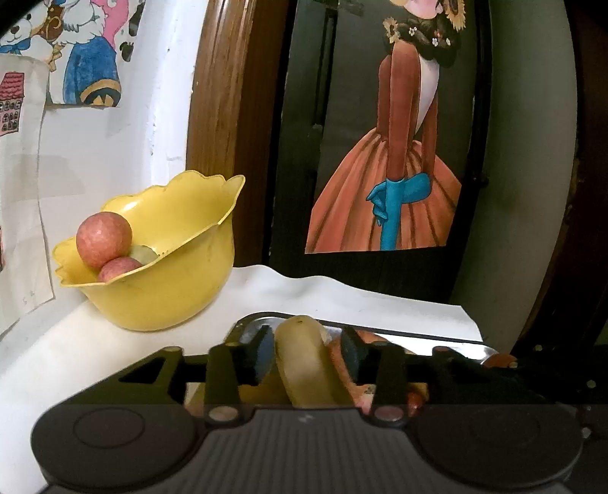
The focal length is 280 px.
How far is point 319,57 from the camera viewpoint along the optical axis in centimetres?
51.3

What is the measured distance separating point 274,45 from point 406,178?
1.689 ft

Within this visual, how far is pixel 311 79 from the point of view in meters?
0.531

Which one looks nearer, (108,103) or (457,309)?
(108,103)

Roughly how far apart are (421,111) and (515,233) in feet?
2.149

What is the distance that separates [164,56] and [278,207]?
0.411 meters

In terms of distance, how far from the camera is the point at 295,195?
2.098 ft

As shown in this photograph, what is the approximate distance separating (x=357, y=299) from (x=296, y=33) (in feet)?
1.871

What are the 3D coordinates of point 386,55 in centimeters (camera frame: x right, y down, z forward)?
(21.1, -54.6, 56.8)

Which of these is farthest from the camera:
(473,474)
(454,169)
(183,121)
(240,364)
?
(454,169)

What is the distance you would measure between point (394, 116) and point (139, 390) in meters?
0.784

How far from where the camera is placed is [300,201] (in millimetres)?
651

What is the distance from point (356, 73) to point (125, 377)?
721 millimetres

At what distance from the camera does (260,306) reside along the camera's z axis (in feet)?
1.069

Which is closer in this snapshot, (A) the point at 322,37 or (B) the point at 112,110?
(B) the point at 112,110

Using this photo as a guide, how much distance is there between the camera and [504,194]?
3.285 feet

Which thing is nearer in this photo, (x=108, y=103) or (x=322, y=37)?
(x=108, y=103)

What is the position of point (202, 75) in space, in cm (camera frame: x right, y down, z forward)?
(-15.1, -27.4, 32.3)

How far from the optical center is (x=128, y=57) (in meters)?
0.242

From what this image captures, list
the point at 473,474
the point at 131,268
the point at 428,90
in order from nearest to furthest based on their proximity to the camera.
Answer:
the point at 473,474 < the point at 131,268 < the point at 428,90

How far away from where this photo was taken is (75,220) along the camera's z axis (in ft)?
0.802

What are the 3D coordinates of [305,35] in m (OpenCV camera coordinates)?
(-0.002, -0.509, 0.475)

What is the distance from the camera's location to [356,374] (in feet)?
0.349
